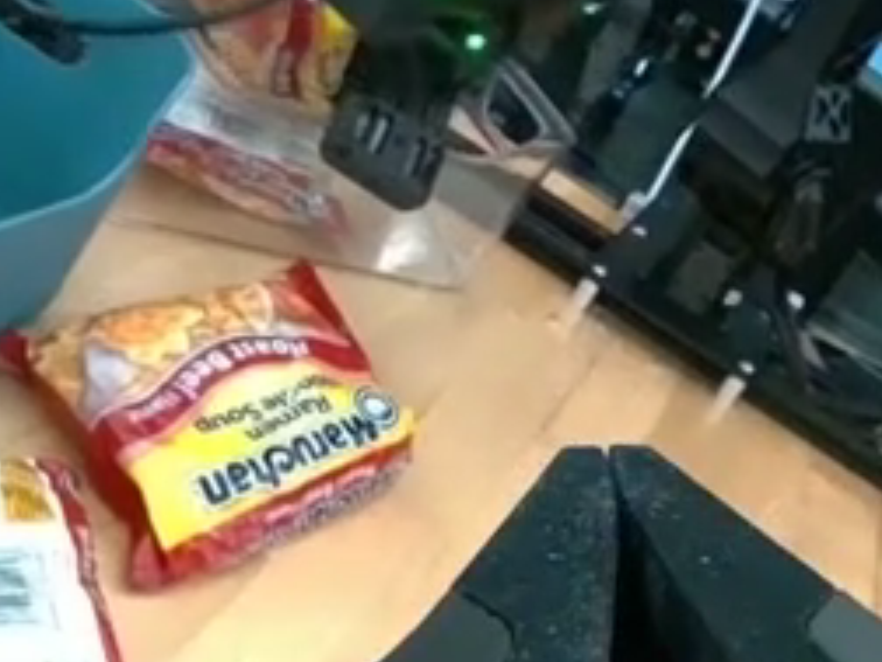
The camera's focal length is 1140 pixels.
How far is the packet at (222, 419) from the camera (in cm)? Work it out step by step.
Real size ≈ 10.6 cm
Edges: (153, 302), (291, 534)
Apparent size = sqrt((291 - 153)^2 + (534 - 302)^2) = 270 px
Distance from the camera = focal length * real size / apparent size = 1140 * 10.6 / 270 = 44.8 cm
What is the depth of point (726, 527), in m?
0.086
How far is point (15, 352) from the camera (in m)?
0.410
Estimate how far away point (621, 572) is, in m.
0.084
